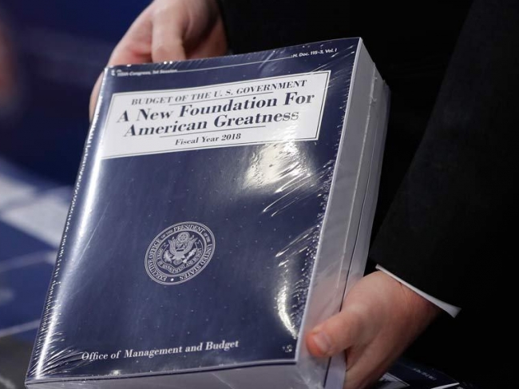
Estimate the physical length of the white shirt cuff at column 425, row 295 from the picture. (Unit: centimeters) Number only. 7.7
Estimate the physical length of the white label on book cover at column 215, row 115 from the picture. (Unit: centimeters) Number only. 18.1
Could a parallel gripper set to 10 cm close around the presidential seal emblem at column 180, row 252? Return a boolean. True
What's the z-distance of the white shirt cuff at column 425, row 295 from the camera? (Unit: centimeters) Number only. 109.0
